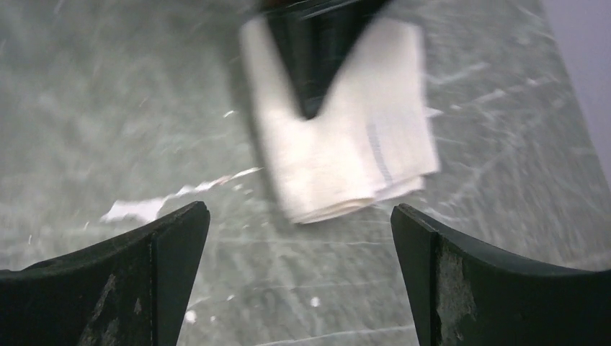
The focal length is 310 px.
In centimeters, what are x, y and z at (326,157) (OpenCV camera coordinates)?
(1.1, -1.1, 23.9)

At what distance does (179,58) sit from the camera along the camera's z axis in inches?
9.52

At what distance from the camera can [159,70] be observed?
0.23 meters

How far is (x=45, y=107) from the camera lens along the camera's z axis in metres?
0.20

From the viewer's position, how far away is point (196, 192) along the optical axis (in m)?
0.23

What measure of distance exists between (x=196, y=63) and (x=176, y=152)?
0.241ft

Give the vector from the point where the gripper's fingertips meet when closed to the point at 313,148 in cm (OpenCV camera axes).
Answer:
(0.8, -3.6, 9.0)

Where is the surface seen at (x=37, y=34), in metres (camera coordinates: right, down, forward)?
(-0.183, -0.092, 0.208)

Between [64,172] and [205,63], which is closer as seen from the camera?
[64,172]

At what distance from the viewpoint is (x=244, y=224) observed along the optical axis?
0.24 metres

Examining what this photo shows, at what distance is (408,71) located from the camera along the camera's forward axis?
0.30m

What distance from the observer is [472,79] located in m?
0.37

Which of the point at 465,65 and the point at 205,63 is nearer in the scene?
the point at 205,63

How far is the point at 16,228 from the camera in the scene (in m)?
0.19

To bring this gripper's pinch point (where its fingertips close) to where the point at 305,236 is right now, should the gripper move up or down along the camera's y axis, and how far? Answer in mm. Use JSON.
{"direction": "down", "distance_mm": 35}

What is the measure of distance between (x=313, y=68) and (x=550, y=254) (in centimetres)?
37.4

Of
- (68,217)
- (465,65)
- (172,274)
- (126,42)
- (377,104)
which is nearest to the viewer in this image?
(172,274)

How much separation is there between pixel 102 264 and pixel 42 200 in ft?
0.55

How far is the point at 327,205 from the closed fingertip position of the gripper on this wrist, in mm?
83

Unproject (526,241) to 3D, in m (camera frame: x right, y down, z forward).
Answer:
(0.253, 0.082, 0.364)

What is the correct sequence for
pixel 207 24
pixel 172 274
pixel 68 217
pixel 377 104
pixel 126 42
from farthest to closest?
1. pixel 377 104
2. pixel 207 24
3. pixel 126 42
4. pixel 68 217
5. pixel 172 274

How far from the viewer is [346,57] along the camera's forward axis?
233 millimetres

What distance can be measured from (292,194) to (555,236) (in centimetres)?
36.0

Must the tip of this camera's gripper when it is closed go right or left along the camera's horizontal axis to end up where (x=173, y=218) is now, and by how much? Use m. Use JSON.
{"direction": "left", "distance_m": 0.047}

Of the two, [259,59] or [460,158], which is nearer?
[259,59]

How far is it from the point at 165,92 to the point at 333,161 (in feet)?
0.45
